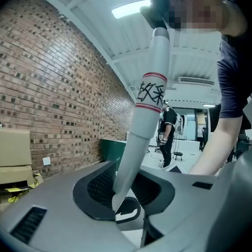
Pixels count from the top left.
Camera-to-point column 112, row 65 range?
Answer: 1.60 m
Camera-to-point column 61, row 172 range?
Answer: 0.69 m
Camera-to-point column 93, row 162 range?
Answer: 1.30 m
